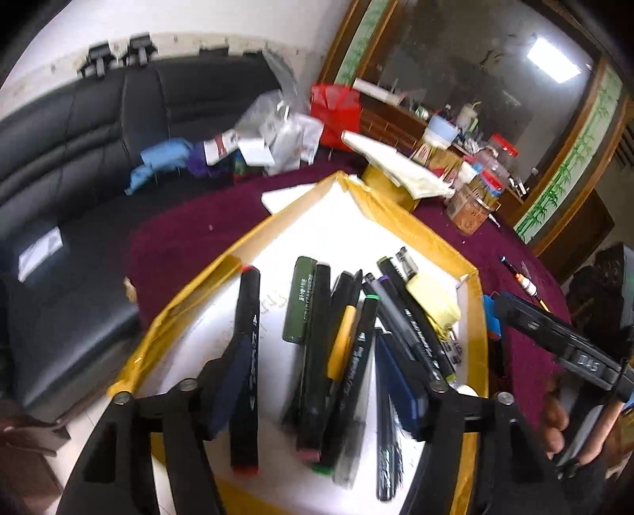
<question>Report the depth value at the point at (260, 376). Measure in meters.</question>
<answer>The depth is 0.146 m.</answer>
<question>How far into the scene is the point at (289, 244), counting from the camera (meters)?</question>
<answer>0.224 m from the camera.</answer>
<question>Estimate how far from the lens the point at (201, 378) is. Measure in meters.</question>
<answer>That's 0.076 m.</answer>
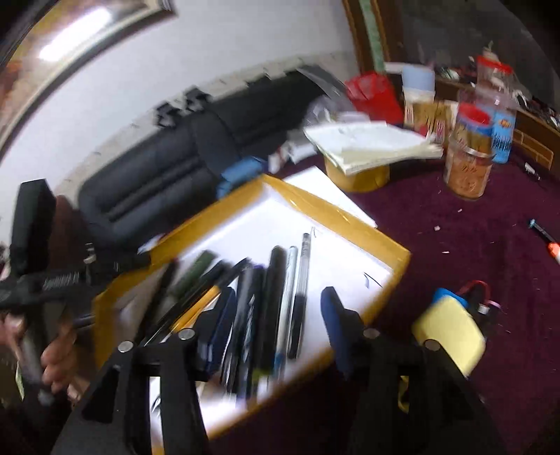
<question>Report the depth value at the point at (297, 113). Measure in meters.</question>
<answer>The depth is 1.093 m.</answer>
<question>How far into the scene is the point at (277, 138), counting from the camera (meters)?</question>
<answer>1.084 m from the camera.</answer>
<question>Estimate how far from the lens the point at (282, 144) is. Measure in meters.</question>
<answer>That's 1.071 m.</answer>
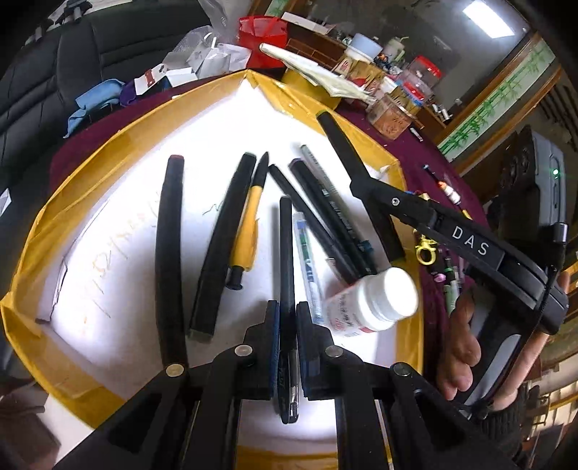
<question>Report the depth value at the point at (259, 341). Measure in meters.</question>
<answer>The depth is 0.086 m.</answer>
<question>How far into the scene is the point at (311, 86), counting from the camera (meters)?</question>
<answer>0.273 m from the camera.</answer>
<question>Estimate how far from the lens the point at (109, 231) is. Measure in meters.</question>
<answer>That's 0.104 m.</answer>
